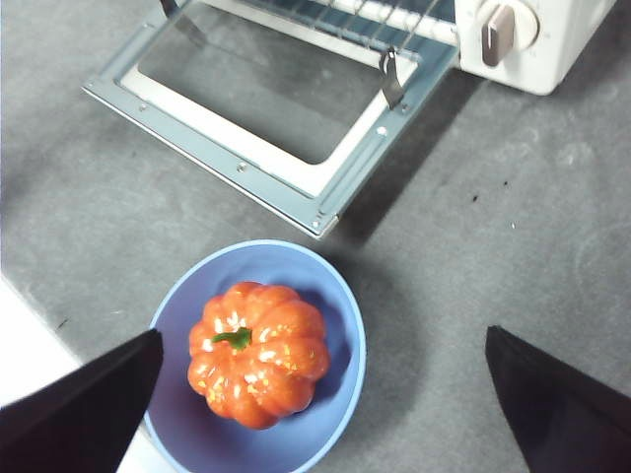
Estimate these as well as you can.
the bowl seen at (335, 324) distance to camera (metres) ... 0.286
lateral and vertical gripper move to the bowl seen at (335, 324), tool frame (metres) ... right by 0.007, down by 0.085
